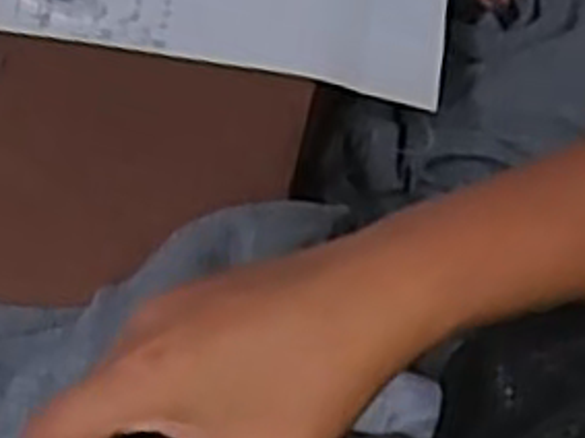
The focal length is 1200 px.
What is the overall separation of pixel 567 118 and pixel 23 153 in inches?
10.86

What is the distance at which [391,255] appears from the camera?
368 millimetres

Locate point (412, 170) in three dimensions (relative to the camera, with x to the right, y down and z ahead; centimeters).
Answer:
(6.1, -2.4, 62.8)

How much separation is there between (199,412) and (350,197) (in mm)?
294

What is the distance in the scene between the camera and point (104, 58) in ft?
1.80

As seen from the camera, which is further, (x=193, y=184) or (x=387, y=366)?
(x=193, y=184)

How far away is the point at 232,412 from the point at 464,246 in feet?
0.28

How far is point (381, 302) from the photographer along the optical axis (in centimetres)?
35.8

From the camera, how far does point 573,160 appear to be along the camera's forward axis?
384mm

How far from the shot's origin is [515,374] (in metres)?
0.41

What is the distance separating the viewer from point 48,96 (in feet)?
1.75

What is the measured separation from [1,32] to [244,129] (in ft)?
0.40

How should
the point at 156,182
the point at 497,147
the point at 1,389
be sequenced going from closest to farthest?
the point at 1,389, the point at 156,182, the point at 497,147

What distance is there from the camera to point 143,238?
512mm

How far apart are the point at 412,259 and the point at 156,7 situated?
0.803ft

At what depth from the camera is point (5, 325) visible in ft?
1.57

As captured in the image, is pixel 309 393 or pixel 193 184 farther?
pixel 193 184

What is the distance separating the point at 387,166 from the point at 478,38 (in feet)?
0.27

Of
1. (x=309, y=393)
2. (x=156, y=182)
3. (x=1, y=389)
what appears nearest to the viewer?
(x=309, y=393)

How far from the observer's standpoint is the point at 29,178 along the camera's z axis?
51.4 cm

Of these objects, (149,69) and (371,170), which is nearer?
(149,69)

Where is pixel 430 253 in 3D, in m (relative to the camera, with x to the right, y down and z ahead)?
(0.041, 0.010, 0.366)

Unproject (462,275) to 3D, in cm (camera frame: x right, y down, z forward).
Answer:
(5.0, 1.7, 36.0)
